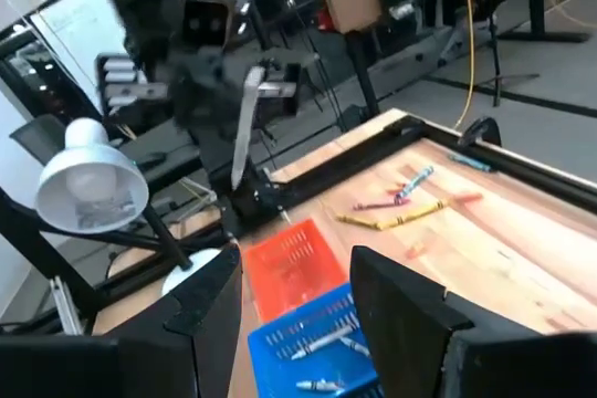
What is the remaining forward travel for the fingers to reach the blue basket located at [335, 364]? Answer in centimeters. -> The blue basket located at [335, 364]: 21 cm.
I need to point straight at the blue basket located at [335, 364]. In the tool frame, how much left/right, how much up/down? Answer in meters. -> It's 0.06 m right and 0.26 m down in the gripper's frame.
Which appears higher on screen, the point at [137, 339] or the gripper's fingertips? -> The gripper's fingertips are higher in the shot.
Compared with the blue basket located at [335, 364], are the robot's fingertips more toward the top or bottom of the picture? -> The robot's fingertips are nearer the top of the picture than the blue basket located at [335, 364].
